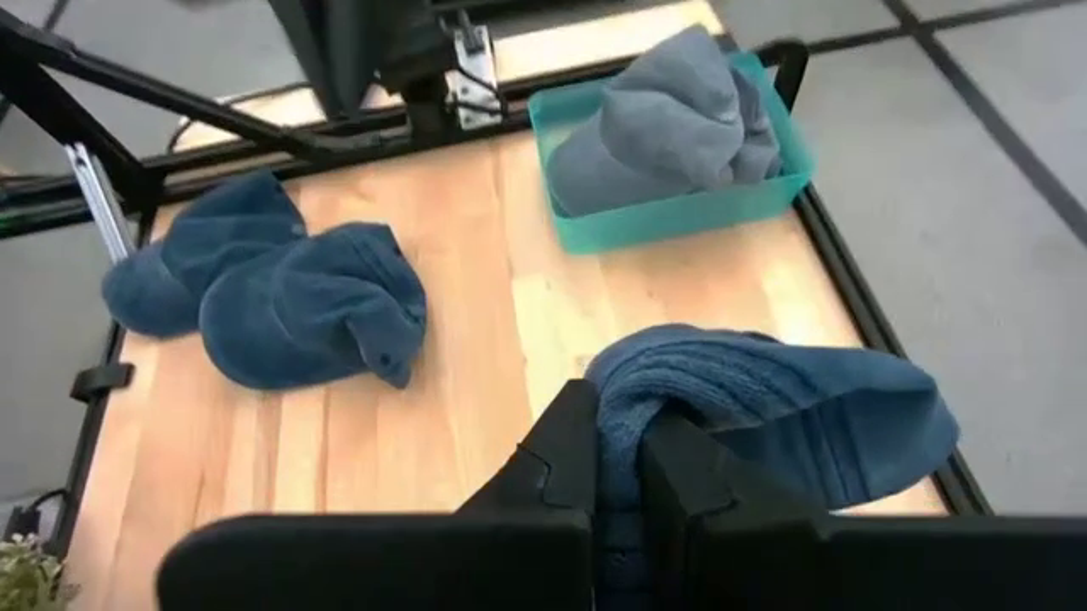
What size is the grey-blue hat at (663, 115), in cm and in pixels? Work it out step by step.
Actual span ≈ 18.5 cm
Edge pixels: (570, 133), (758, 98)
Apparent span = √((758 - 570)² + (133 - 98)²) = 191 px
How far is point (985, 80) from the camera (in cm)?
174.8
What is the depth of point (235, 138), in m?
0.69
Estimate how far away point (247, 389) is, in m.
0.54
